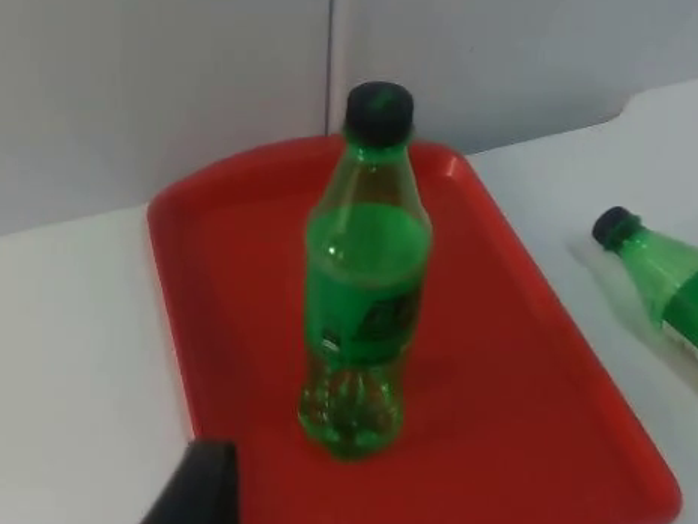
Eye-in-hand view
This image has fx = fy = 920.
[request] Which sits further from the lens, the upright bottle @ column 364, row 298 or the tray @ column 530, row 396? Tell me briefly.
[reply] The tray.
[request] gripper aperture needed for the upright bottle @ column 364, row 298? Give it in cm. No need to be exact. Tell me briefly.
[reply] Somewhere near 6 cm.
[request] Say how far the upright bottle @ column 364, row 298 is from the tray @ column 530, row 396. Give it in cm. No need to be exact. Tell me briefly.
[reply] ~19 cm
